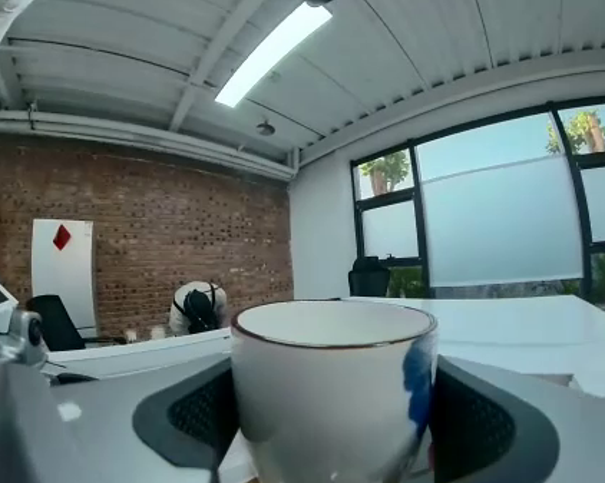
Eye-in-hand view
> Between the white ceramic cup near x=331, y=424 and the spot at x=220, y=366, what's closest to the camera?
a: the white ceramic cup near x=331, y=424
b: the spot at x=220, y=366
a
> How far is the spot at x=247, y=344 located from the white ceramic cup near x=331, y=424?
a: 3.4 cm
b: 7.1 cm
a
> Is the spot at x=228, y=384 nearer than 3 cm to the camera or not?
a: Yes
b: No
b
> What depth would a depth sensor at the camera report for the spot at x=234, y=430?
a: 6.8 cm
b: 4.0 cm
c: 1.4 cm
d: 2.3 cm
a
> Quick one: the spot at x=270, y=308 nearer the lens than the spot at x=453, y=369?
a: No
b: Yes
a
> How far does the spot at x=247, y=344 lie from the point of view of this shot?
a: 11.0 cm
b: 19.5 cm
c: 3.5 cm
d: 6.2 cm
d
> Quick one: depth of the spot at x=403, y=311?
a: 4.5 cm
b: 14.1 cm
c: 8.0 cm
c
